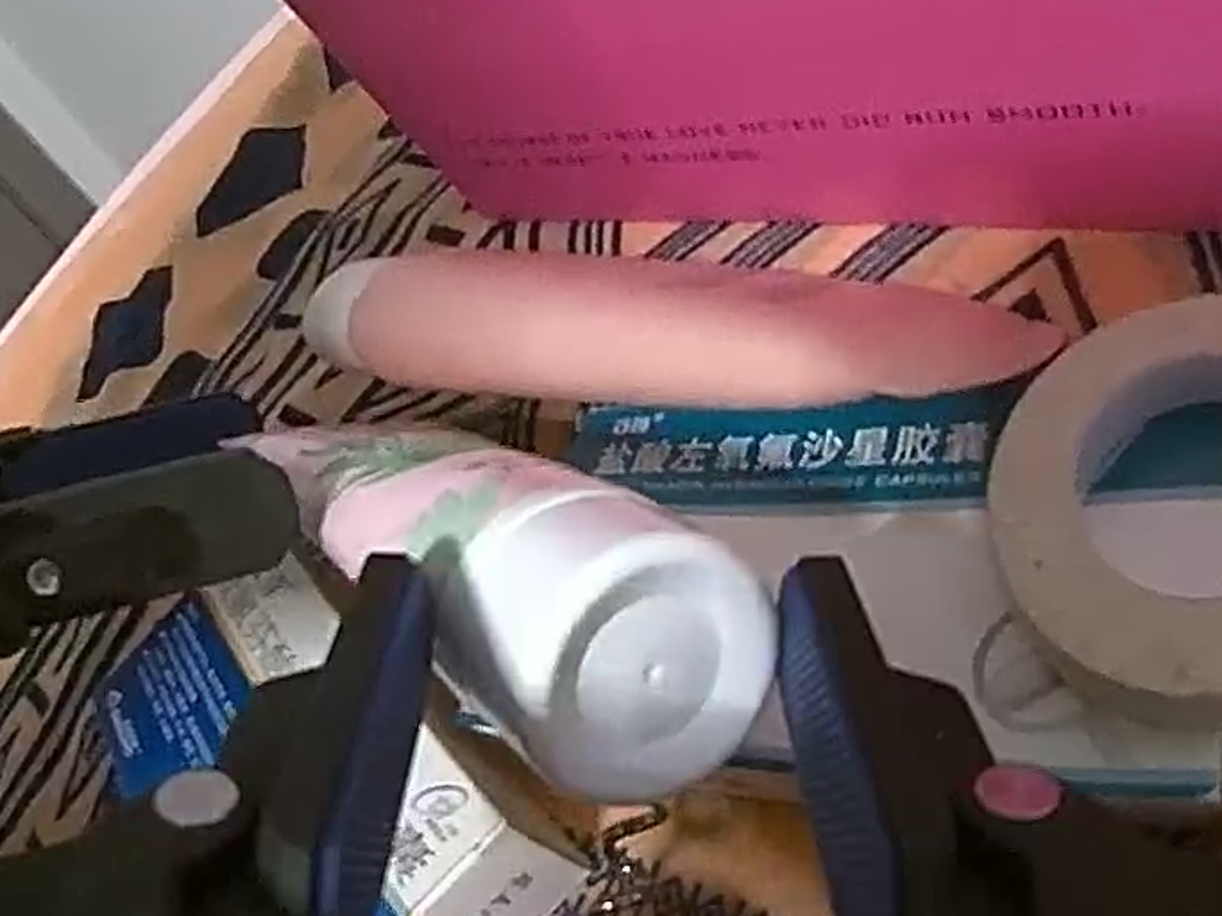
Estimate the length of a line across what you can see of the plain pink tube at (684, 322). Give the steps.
Actual size ≈ 2.6 cm
Endpoints: (680, 410), (688, 263)
Size in the image = sqrt((688 - 680)^2 + (410 - 263)^2) = 147 px
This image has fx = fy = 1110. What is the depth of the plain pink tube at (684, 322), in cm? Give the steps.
Depth = focal length * actual size / size in the image = 1110 * 2.6 / 147 = 19.6 cm
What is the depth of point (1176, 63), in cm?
14.9
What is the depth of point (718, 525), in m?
0.170
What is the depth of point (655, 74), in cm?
21.5
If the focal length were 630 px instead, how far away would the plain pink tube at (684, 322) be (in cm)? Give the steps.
Depth = focal length * actual size / size in the image = 630 * 2.6 / 147 = 11.1 cm
